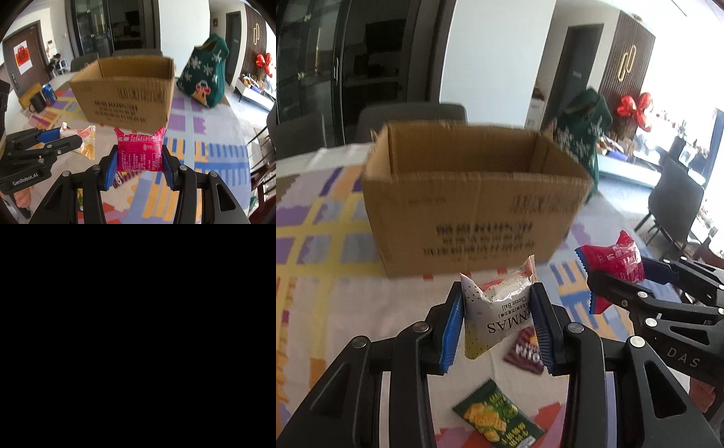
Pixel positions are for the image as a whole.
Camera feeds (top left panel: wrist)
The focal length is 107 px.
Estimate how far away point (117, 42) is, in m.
2.762
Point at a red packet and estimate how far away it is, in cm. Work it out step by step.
Position in the image: (139, 151)
Endpoints: (117, 150), (161, 149)
Size in the image = √((161 − 117)² + (150 − 149)²) = 44 px
Real size ≈ 4.2 cm
Depth = focal length × real size ÷ size in the image = 107 × 4.2 ÷ 44 = 10.2 cm
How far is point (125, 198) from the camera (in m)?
0.161
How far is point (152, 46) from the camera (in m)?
1.263
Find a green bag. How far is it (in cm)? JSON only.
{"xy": [205, 72], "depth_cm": 25.4}
